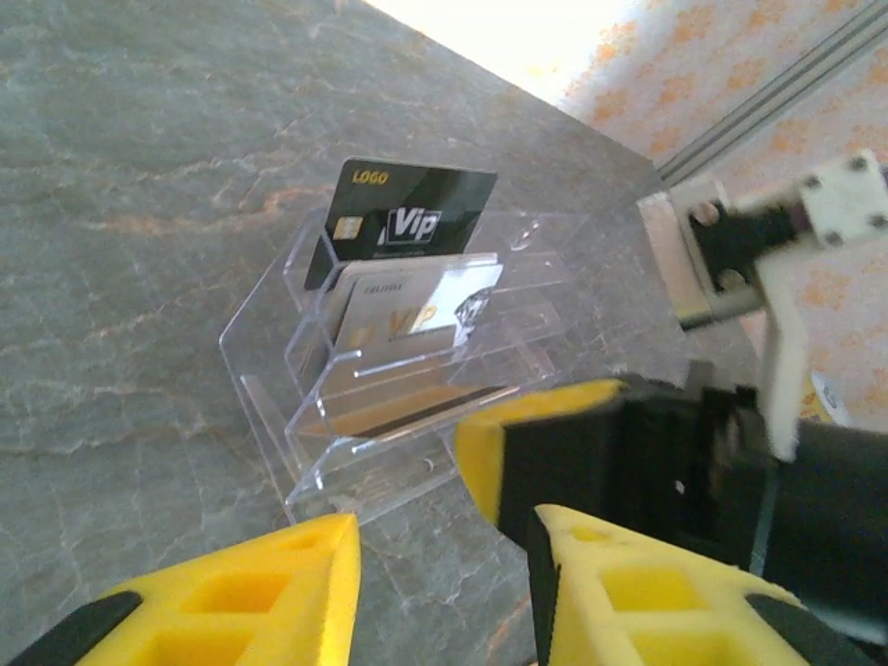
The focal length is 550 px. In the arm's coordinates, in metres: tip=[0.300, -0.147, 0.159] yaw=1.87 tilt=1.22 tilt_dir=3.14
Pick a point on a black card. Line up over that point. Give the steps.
Black card: pixel (410, 208)
Where the gripper would land: (178, 644)
Error right in the picture ≈ 0.017 m
Error up in the picture ≈ 0.141 m
Picture right, in the arm's axes = (cos(yaw), sin(yaw)) = (cos(1.87), sin(1.87)) = (-0.295, 0.956)
Picture up, in the arm's axes = (-sin(yaw), cos(yaw)) = (-0.956, -0.295)
Move = error right · picture right + error up · picture up = 0.017 · (-0.295, 0.956) + 0.141 · (-0.956, -0.295) = (-0.140, -0.025) m
Target = tip + move = (0.300, -0.147) + (-0.140, -0.025) = (0.160, -0.172) m
Length of the move = √((-0.140)² + (-0.025)²) = 0.142 m
Lined up before moving (within 0.02 m)? 0.142 ≥ 0.02, so no
